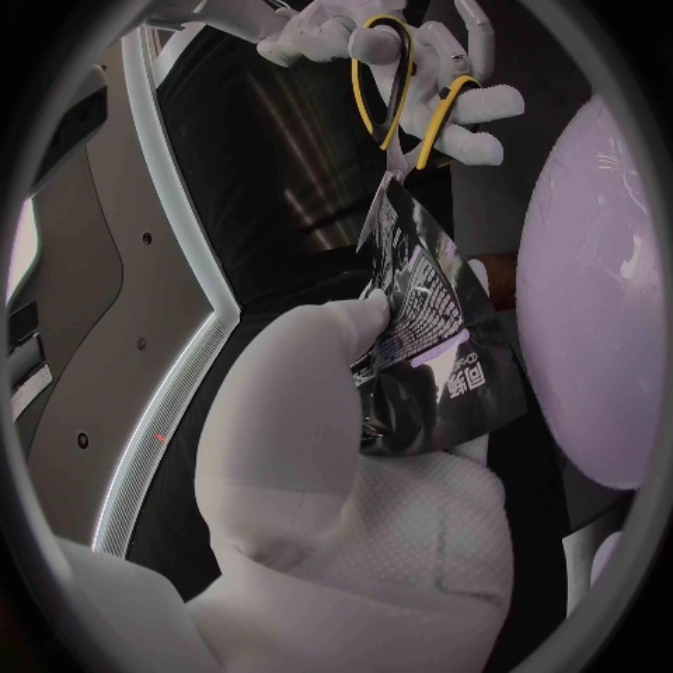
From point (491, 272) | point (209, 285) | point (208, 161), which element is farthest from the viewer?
point (209, 285)

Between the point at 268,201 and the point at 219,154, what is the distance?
46.0 centimetres

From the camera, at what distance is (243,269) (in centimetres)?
138.6

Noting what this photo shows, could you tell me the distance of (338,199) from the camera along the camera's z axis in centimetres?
107.6

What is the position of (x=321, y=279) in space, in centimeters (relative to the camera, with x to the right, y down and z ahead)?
(-13.0, -34.4, 140.0)

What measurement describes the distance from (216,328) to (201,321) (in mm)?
148

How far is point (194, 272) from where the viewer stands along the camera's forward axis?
1.140 meters

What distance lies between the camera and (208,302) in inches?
50.30

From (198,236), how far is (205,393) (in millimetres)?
928

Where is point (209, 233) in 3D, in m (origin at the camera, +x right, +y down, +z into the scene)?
(-1.015, -0.649, 1.208)

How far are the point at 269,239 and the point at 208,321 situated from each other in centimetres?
70.4

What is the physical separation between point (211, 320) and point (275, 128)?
3.911ft

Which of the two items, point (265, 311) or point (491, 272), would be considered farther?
point (265, 311)

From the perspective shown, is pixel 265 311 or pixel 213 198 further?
pixel 265 311

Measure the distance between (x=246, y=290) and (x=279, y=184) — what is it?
775 millimetres

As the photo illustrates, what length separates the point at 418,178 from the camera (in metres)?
0.862

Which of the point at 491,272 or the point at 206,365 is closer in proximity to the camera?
the point at 491,272

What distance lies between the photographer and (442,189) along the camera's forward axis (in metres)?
0.858

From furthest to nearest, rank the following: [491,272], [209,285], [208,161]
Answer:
[209,285], [208,161], [491,272]

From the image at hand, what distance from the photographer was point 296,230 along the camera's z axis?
1.206 metres

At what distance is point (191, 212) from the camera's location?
1.042 m

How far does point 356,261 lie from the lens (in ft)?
4.216

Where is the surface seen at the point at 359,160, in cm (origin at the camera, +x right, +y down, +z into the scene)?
(12.0, -82.4, 92.9)
